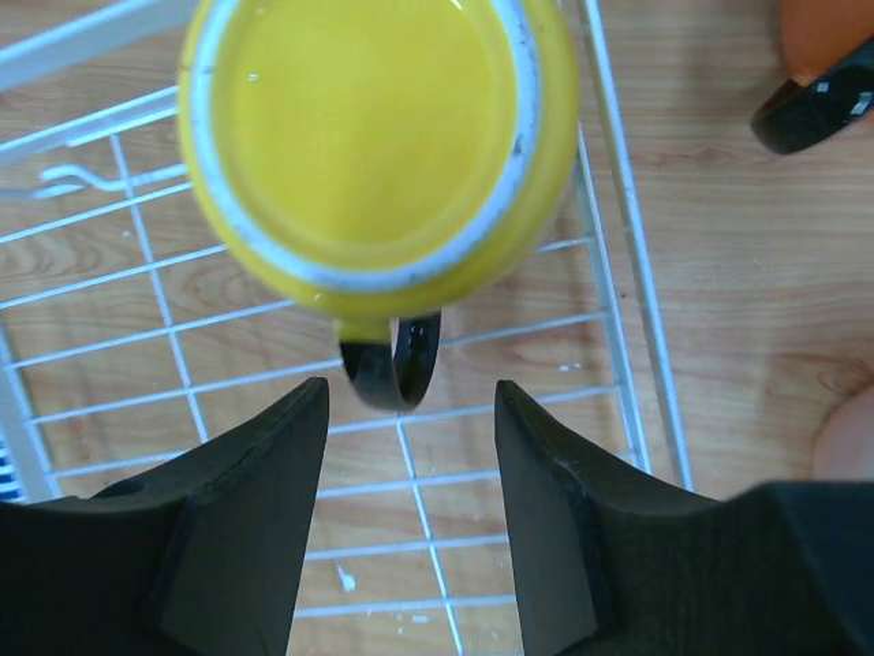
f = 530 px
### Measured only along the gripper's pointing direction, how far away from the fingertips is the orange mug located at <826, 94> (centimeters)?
About 5.0 cm.

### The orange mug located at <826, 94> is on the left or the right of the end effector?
right

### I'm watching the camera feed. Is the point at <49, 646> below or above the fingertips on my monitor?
Below.

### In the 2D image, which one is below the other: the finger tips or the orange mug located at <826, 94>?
The finger tips.

